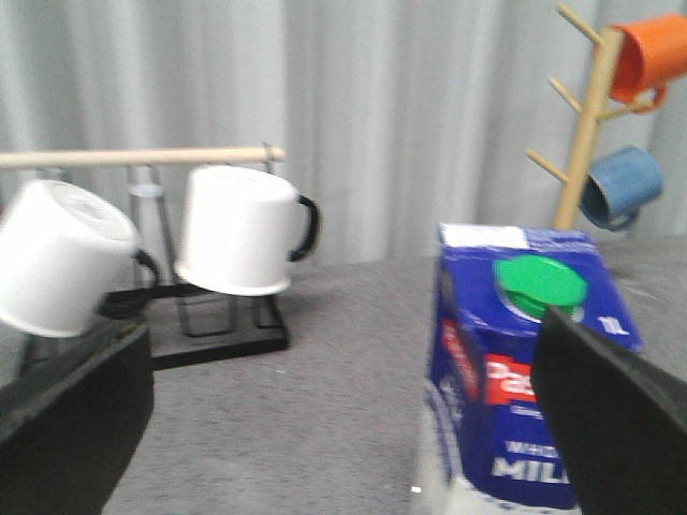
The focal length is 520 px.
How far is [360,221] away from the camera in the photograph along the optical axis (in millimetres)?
689

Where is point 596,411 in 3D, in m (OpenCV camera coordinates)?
(0.038, 0.027, 0.079)

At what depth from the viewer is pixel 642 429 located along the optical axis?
0.069 meters

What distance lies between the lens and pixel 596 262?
242 mm

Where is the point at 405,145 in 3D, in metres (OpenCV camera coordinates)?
(0.077, -0.113, 0.670)

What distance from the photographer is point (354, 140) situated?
2.120 feet

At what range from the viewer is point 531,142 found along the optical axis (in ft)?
2.365

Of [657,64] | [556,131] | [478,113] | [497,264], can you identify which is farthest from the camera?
[556,131]

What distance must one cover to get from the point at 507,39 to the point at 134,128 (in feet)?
1.464

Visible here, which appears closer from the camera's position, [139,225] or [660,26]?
[139,225]

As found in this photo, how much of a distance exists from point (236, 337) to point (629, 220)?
1.509ft

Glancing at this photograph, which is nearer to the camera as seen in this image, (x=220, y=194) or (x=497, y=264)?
(x=497, y=264)

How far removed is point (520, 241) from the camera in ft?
0.821

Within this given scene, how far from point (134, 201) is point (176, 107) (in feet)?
0.552

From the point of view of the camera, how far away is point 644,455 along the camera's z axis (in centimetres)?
6.9

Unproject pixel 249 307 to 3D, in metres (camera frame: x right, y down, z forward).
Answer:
(-0.100, 0.078, 0.556)

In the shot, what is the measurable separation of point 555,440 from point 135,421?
0.232ft

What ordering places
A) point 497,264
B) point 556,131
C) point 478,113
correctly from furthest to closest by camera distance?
1. point 556,131
2. point 478,113
3. point 497,264

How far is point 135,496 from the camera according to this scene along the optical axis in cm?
34.4

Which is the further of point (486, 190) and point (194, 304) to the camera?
point (486, 190)

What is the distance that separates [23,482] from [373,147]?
23.78 inches

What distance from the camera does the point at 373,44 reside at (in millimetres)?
596

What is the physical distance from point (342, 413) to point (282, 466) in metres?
0.069
